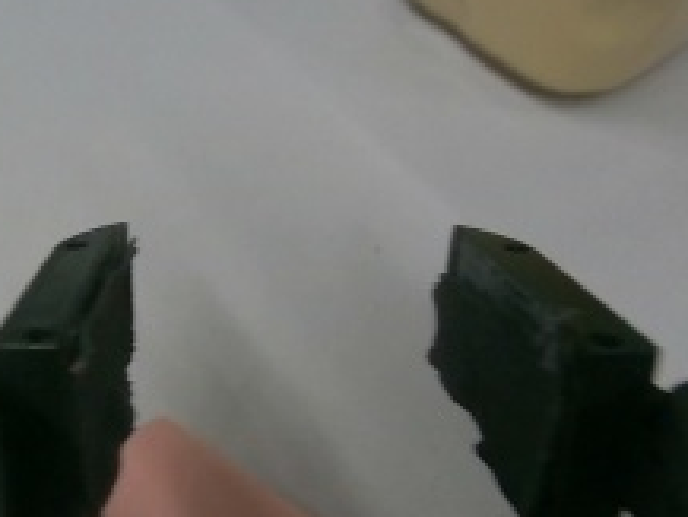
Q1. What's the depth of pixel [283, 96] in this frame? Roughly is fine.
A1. It's about 8 inches away.

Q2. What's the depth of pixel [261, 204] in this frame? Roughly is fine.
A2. It's about 7 inches away.

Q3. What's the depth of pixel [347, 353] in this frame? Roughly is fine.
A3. It's about 6 inches away.

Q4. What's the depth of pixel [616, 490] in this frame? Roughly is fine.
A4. It's about 3 inches away.

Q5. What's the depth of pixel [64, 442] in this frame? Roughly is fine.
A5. It's about 3 inches away.

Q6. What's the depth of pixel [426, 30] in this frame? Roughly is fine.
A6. It's about 9 inches away.

